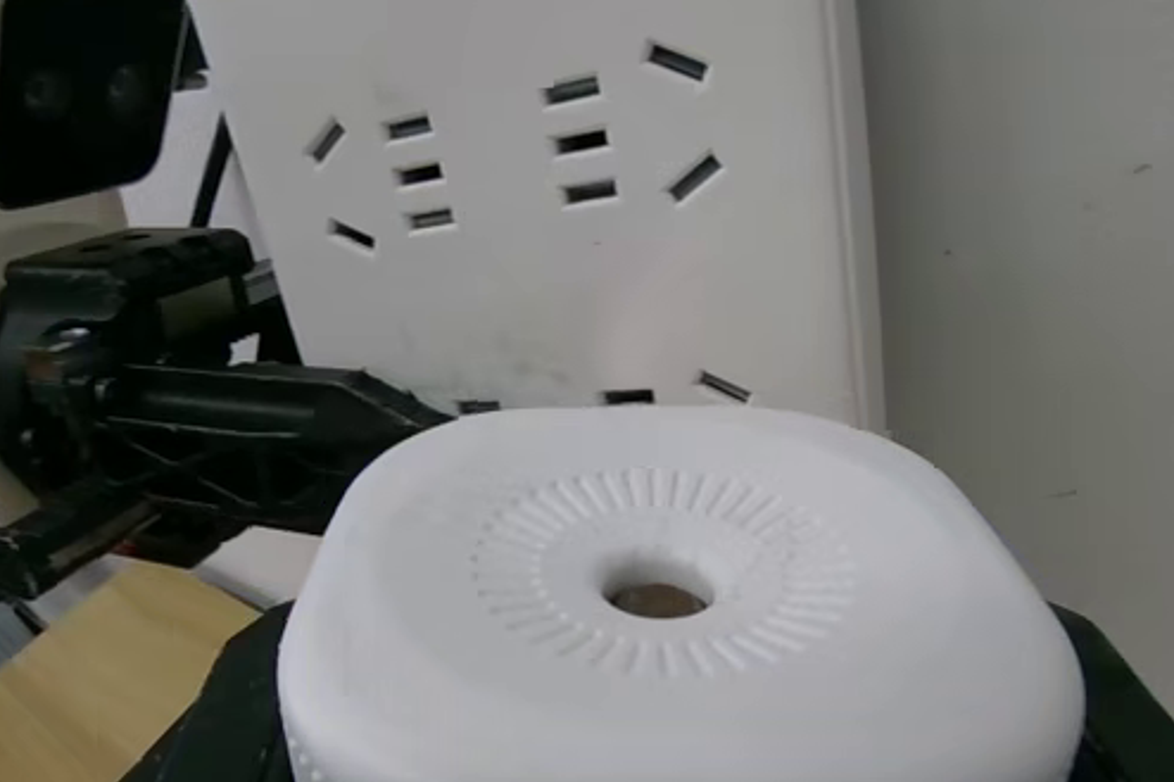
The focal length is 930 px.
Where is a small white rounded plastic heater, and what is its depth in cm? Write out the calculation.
Position in the image: (683, 709)
Edges: (291, 741), (1075, 741)
Size in the image = 1075 - 291 = 784 px
True size: about 5.3 cm
Distance = focal length * true size / size in the image = 930 * 5.3 / 784 = 6.3 cm
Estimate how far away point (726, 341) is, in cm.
12.8
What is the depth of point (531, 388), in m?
0.140
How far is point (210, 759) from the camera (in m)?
0.067
